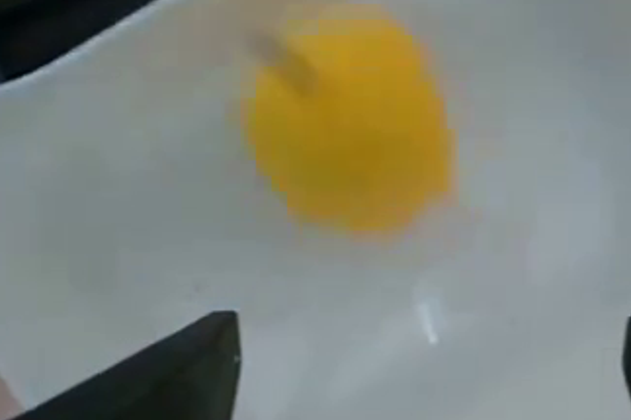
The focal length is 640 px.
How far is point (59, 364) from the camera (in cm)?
19.3
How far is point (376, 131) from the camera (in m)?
0.192
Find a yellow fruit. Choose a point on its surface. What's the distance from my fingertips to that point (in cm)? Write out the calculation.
Where the fingertips would meet: pixel (443, 347), depth ~ 11.0 cm
Yellow fruit: pixel (348, 131), depth ~ 19.1 cm
Forward = object depth - fingertip depth = 19.1 - 11.0 = 8.1 cm
Right of the fingertips ~ -2.1 cm
Down from the fingertips ~ -5.1 cm
Total distance = sqrt(forward**2 + right**2 + down**2) = sqrt(8.1**2 + (-2.1)**2 + (-5.1)**2) = 9.8 cm
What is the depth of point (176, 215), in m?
0.191
